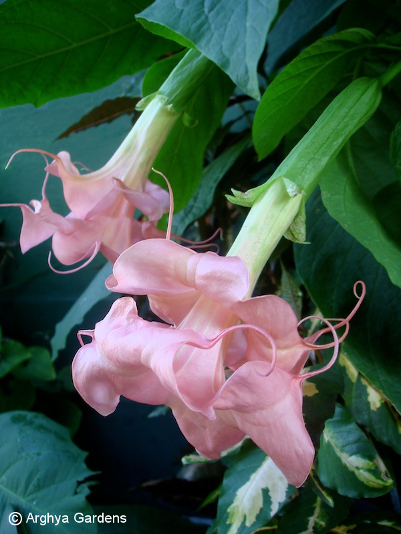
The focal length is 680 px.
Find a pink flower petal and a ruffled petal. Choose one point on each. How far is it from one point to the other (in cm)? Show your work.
Pink flower petal: at (269, 416), depth ~ 34.3 cm
Ruffled petal: at (178, 276), depth ~ 37.5 cm
Difference across the image ~ 8.4 cm
Depth difference = 37.5 - 34.3 = 3.2 cm
Straight-line distance = sqrt(difference across the image**2 + depth difference**2) = sqrt(8.4**2 + 3.2**2) = 9.0 cm
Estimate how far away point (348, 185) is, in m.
0.528
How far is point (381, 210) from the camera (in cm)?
55.9
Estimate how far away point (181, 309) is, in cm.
41.0
